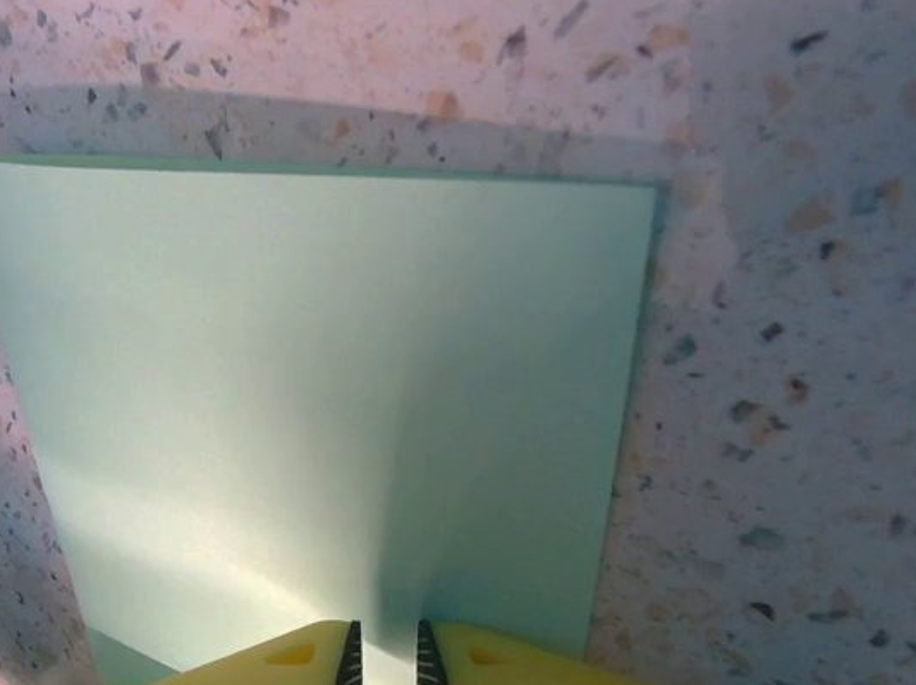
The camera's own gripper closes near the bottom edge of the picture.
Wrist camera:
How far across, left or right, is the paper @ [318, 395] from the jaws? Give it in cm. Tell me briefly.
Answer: For the paper: 0.9 cm left.
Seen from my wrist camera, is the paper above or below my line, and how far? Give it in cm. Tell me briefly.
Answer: Roughly 3.5 cm up.
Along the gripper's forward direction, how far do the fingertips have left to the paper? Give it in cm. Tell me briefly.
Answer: Approximately 0.9 cm.
